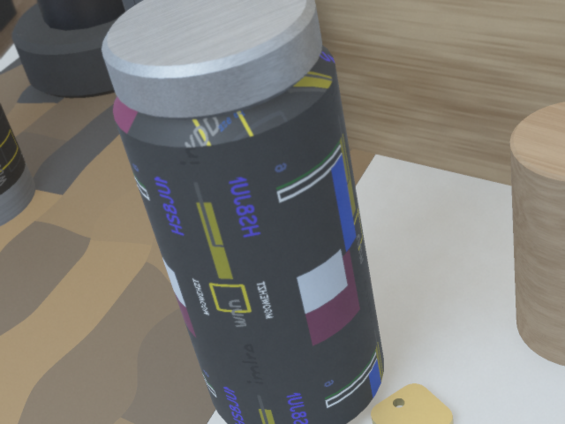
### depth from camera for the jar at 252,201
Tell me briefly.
22.6cm or so.

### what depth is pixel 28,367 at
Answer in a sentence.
It's about 34.2cm away.

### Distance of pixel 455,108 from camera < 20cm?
nope

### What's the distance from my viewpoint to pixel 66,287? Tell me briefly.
Depth: 37.8cm.

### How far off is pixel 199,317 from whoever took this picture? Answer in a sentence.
Its depth is about 26.0cm.

